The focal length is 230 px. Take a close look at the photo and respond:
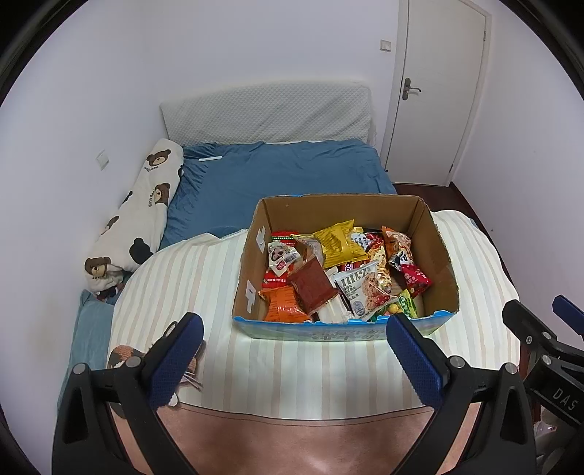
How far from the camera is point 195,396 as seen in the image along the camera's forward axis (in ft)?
0.948

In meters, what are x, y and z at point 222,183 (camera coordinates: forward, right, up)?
(1.332, -0.437, 0.403)

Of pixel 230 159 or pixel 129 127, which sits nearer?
pixel 129 127

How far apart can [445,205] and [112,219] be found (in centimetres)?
259.1

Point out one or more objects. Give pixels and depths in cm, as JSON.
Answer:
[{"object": "dozen snack packets", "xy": [350, 278], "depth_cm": 37.3}, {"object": "open cardboard box", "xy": [252, 263], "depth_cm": 38.9}]

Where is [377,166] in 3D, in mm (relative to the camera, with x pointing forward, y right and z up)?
(1590, 671, 632)

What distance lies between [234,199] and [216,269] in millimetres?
858

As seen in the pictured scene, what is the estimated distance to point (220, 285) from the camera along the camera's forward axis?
41.5 centimetres

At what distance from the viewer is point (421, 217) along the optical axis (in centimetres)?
40.0

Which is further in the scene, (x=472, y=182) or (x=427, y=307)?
(x=472, y=182)

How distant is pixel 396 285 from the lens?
0.394 meters

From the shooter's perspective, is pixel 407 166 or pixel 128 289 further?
pixel 407 166

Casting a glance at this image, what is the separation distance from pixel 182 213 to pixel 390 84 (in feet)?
6.275

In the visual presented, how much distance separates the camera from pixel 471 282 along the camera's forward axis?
1.156 feet

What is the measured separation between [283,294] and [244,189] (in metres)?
1.059

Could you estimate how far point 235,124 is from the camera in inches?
59.17

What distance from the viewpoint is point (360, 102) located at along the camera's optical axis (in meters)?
1.513

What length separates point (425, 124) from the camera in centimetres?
156.4
